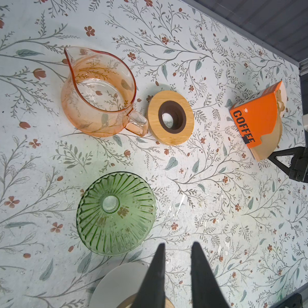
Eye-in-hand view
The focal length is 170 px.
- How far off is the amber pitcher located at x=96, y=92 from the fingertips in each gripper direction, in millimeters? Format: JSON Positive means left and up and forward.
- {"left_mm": 133, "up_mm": 43, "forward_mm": 243}
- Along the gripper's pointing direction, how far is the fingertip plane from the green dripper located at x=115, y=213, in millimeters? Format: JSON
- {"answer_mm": 148}
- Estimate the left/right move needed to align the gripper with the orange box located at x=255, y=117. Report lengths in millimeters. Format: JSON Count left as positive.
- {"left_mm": -185}
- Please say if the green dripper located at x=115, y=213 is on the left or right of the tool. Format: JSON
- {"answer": "left"}
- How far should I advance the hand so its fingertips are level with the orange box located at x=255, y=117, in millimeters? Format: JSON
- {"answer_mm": 333}
